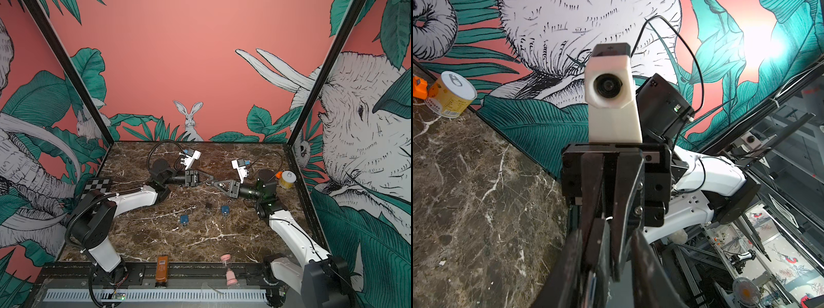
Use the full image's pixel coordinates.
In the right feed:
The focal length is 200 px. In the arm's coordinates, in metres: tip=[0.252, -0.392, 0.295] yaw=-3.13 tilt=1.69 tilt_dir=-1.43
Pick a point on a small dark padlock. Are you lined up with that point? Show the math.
Small dark padlock: pixel (600, 247)
Going straight down, the gripper lands at: (589, 253)
Offset right in the image ≈ 0.006 m
Offset up in the image ≈ 0.006 m
Image right, in the arm's axes = (cos(yaw), sin(yaw)) = (cos(-3.13), sin(-3.13)) = (-1.000, -0.012)
Image up, in the arm's axes = (-sin(yaw), cos(yaw)) = (0.012, -1.000)
Move = offset right × image right + offset up × image up = 0.006 × (-1.000, -0.012) + 0.006 × (0.012, -1.000) = (-0.006, -0.006) m
New position = tip + move = (0.252, -0.392) + (-0.006, -0.006) = (0.246, -0.398) m
Distance to move = √((-0.006)² + (-0.006)²) = 0.008 m
Lined up (within 0.02 m)? 0.008 < 0.02, so yes
